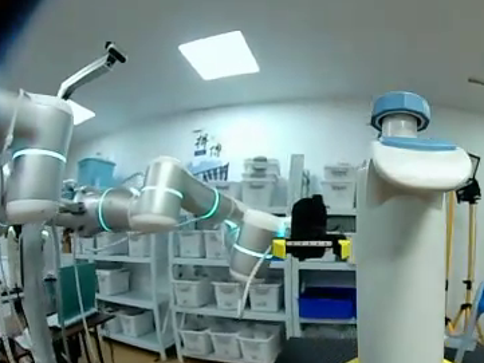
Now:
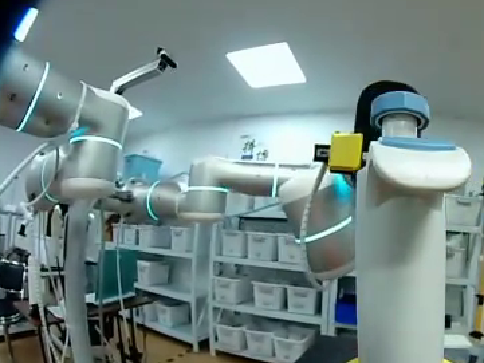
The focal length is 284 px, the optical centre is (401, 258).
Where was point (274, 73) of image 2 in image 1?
[227, 63]
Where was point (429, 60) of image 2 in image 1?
[387, 45]
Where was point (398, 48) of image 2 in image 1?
[356, 34]
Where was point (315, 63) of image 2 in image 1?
[270, 53]
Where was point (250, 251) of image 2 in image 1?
[208, 250]
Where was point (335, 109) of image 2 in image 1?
[290, 98]
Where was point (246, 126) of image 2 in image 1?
[198, 120]
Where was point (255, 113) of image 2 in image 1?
[208, 106]
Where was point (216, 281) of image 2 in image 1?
[176, 285]
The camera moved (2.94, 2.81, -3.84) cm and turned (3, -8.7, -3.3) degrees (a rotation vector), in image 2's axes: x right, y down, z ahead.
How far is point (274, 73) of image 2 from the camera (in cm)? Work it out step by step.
Same point in image 1: (227, 63)
Lens distortion: too large to triangulate
Estimated depth ≈ 192.8 cm
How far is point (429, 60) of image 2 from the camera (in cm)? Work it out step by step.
Same point in image 1: (387, 45)
Lens distortion: too large to triangulate
Estimated depth ≈ 183.0 cm
